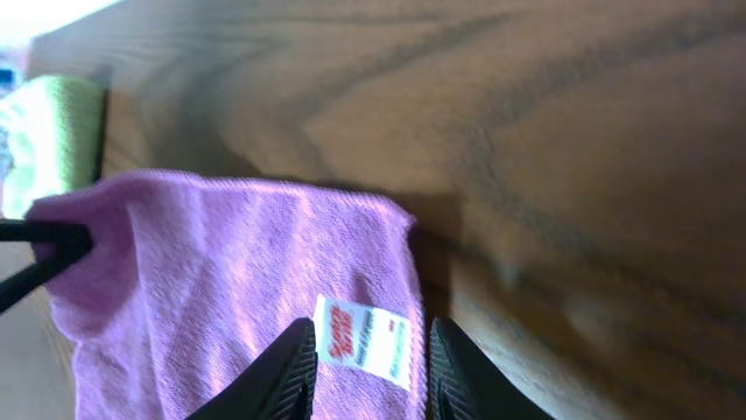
Query: Want the green cloth at x=53, y=110 farther from the image centre? Push it from which side, left or right?
Result: Right.
Query: Suppose the image is cut down the middle and the two halves trade places. Would the part of the mauve cloth at x=216, y=257 then sit in the right-hand half?
Result: Yes.
